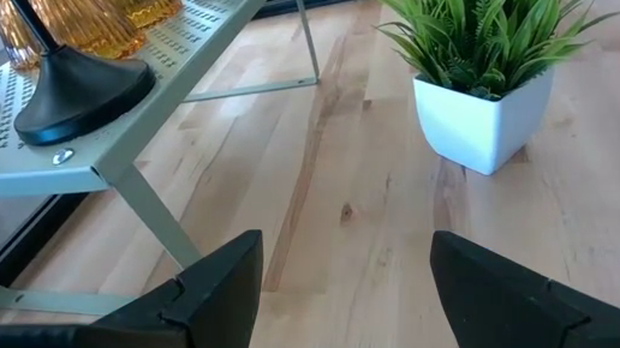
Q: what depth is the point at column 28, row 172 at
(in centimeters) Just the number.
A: 16.0
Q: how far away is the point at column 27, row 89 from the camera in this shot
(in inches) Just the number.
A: 10.0
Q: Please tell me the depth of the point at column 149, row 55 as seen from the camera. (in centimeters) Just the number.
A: 24.0
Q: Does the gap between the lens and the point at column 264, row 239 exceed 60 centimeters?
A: Nope.
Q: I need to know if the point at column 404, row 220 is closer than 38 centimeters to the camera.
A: Yep.
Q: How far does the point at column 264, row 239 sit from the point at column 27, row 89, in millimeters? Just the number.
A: 187
